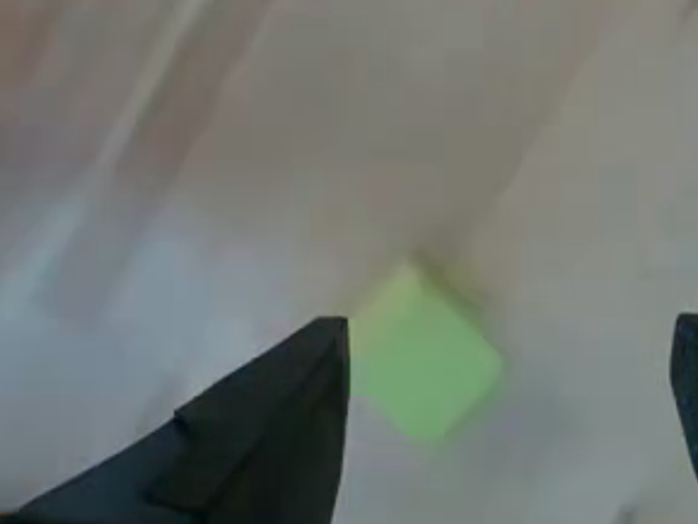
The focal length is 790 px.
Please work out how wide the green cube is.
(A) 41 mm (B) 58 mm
A
